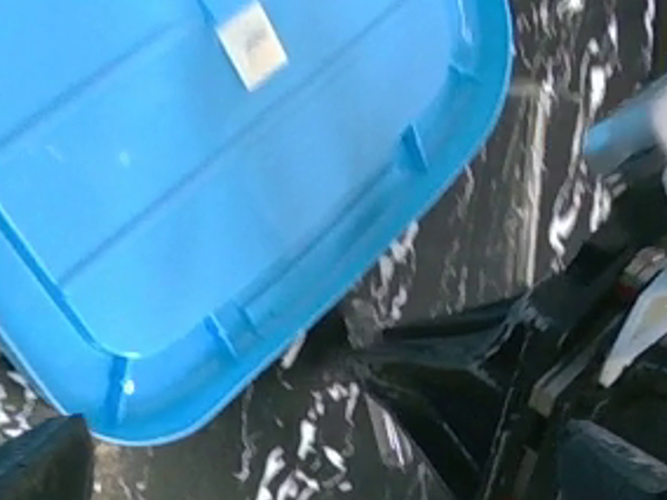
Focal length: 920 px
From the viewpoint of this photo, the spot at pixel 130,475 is 297 millimeters away.
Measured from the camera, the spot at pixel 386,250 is 340 millimeters away.
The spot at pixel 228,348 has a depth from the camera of 307 millimeters.
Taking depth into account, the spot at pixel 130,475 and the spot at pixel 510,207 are 222 millimeters apart.
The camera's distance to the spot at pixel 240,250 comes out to 306 millimeters.
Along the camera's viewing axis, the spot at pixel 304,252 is 329 millimeters out.
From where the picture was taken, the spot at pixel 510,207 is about 431 millimeters away.
